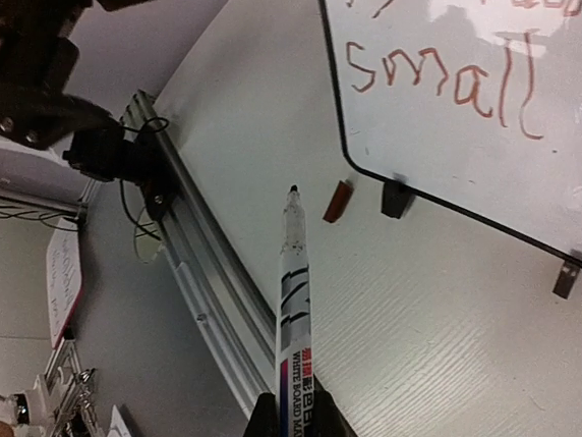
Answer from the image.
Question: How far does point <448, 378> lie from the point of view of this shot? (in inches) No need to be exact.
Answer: Close to 10 in.

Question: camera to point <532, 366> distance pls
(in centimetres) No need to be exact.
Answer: It's about 21 cm away.

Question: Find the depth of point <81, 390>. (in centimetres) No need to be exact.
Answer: The depth is 61 cm.

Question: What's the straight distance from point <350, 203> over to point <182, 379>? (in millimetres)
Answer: Roughly 322 mm in a straight line.

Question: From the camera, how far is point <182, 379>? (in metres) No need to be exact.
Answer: Estimated at 0.43 m.

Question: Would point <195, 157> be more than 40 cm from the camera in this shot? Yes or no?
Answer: yes

